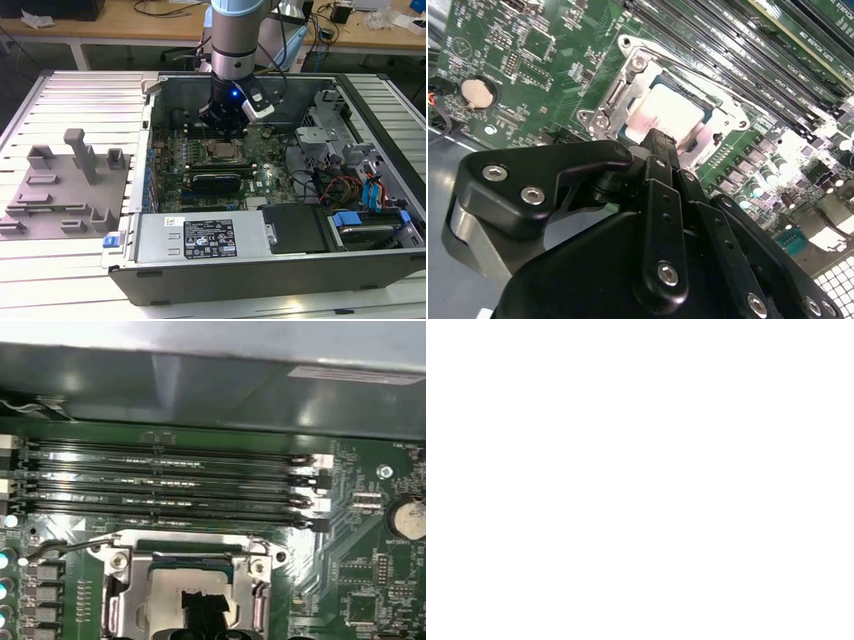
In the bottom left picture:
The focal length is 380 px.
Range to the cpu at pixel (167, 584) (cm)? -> 18.4 cm
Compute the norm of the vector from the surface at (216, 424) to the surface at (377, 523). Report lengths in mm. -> 103 mm
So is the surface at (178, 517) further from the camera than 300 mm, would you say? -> No
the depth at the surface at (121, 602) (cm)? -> 18.1 cm
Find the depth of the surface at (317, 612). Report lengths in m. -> 0.205 m
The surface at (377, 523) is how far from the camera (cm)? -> 20.8 cm
